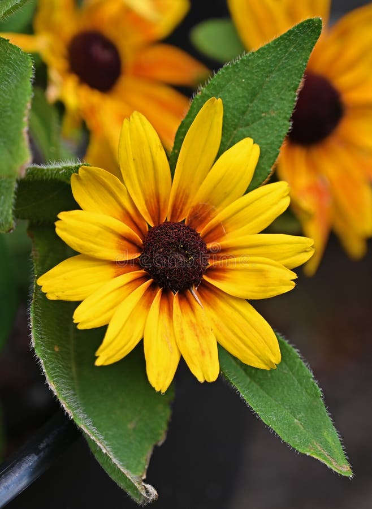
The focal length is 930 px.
(1) What is the distance between pixel column 150, row 310 and the yellow flower near column 177, row 251, measured point to point?
Solution: 1.8 centimetres
(2) Range to the yellow flower near column 177, row 251?
Solution: 23.1 centimetres
(3) Compute the depth of the orange and yellow petal near column 196, row 157 in camera coordinates.
Solution: 23.3 centimetres
(4) Between pixel column 199, row 331 and the green leaf near column 95, row 387, what's the distance?
Solution: 4.1 centimetres
(5) dist the orange and yellow petal near column 196, row 157 to pixel column 284, row 44?
Solution: 3.8 centimetres
(6) Report the depth value at the green leaf near column 95, row 387.
Solution: 25.0 centimetres
